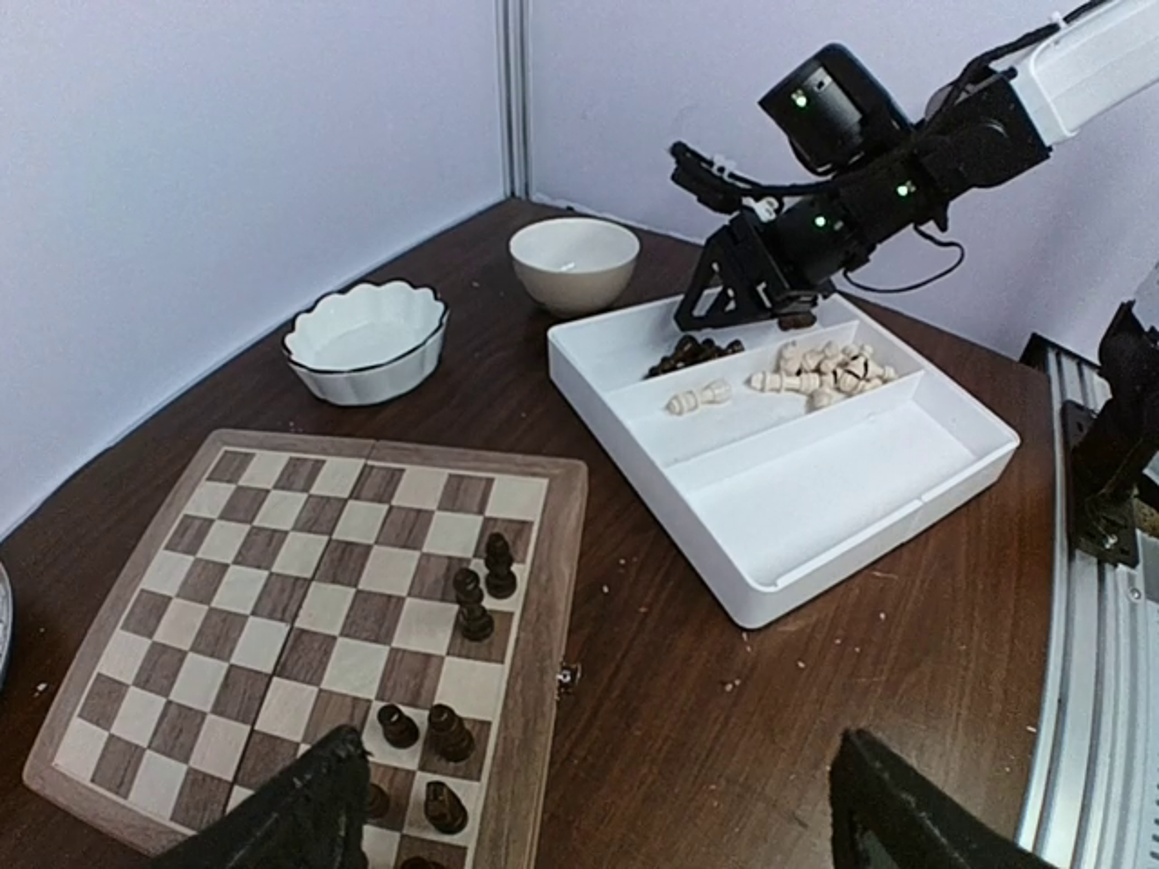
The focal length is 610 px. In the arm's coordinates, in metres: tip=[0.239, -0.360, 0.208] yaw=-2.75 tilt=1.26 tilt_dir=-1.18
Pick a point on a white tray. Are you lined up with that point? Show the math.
White tray: at (779, 498)
Spot straight below the gripper: below the picture
Offset right in the picture ≈ 0.118 m
Offset up in the picture ≈ 0.238 m
Picture right, in the arm's axes = (cos(yaw), sin(yaw)) = (cos(-2.75), sin(-2.75)) = (-0.924, -0.382)
Picture up, in the arm's axes = (-sin(yaw), cos(yaw)) = (0.382, -0.924)
Move = offset right × picture right + offset up × picture up = 0.118 × (-0.924, -0.382) + 0.238 × (0.382, -0.924) = (-0.018, -0.265) m
Target = tip + move = (0.239, -0.360) + (-0.018, -0.265) = (0.221, -0.625) m
Length of the move = √((-0.018)² + (-0.265)²) = 0.266 m
Lined up (within 0.02 m)? 0.266 ≥ 0.02, so no
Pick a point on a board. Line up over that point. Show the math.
Board: at (279, 605)
Spot straight below the gripper: below the picture
Offset right in the picture ≈ -0.177 m
Offset up in the picture ≈ 0.130 m
Picture right, in the arm's axes = (cos(yaw), sin(yaw)) = (cos(-2.75), sin(-2.75)) = (-0.924, -0.382)
Picture up, in the arm's axes = (-sin(yaw), cos(yaw)) = (0.382, -0.924)
Move = offset right × picture right + offset up × picture up = -0.177 × (-0.924, -0.382) + 0.130 × (0.382, -0.924) = (0.213, -0.053) m
Target = tip + move = (0.239, -0.360) + (0.213, -0.053) = (0.452, -0.413) m
Length of the move = √(0.213² + (-0.053)²) = 0.219 m
Lined up already (within 0.02 m)? 0.219 ≥ 0.02, so no
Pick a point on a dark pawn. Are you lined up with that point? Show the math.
Dark pawn: at (401, 732)
Spot straight below the gripper: below the picture
Offset right in the picture ≈ -0.089 m
Offset up in the picture ≈ 0.064 m
Picture right, in the arm's axes = (cos(yaw), sin(yaw)) = (cos(-2.75), sin(-2.75)) = (-0.924, -0.382)
Picture up, in the arm's axes = (-sin(yaw), cos(yaw)) = (0.382, -0.924)
Move = offset right × picture right + offset up × picture up = -0.089 × (-0.924, -0.382) + 0.064 × (0.382, -0.924) = (0.107, -0.025) m
Target = tip + move = (0.239, -0.360) + (0.107, -0.025) = (0.346, -0.385) m
Length of the move = √(0.107² + (-0.025)²) = 0.110 m
Lined up (within 0.02 m)? 0.110 ≥ 0.02, so no
